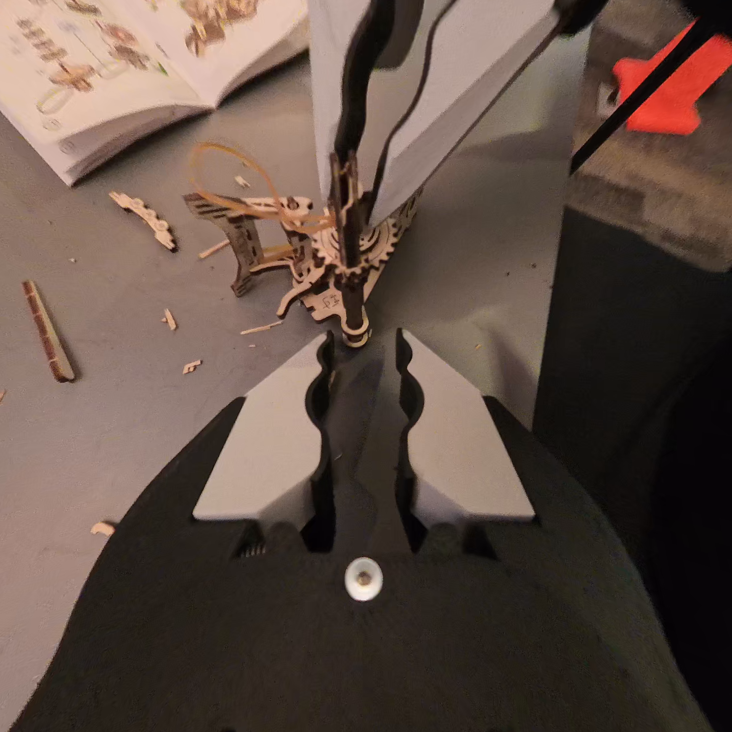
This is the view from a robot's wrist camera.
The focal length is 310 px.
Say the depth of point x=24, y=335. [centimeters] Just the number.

14.0

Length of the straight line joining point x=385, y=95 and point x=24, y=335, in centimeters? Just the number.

23.8

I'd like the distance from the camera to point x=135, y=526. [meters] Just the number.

0.060

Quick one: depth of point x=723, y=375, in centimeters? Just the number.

17.1

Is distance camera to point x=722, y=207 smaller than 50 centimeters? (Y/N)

N

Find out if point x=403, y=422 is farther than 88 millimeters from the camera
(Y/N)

Y

